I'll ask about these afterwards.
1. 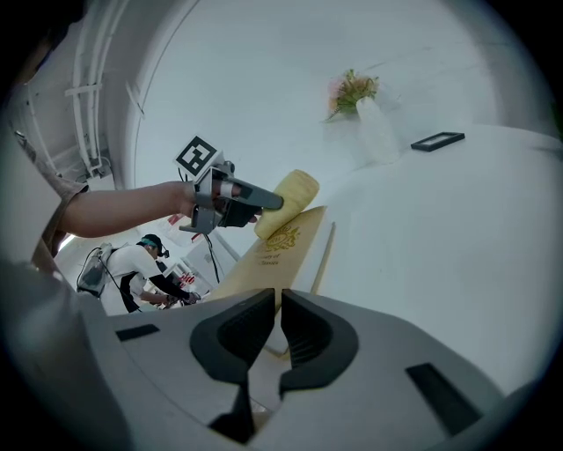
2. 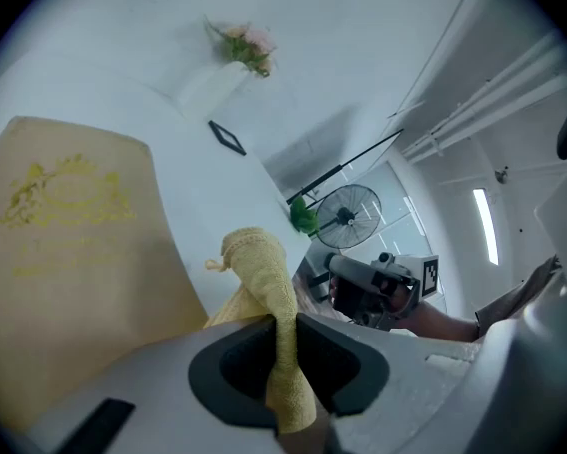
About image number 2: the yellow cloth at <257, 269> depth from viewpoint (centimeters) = 11.0
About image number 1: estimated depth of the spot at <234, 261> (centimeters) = 112.6
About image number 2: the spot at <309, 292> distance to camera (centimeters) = 250.5
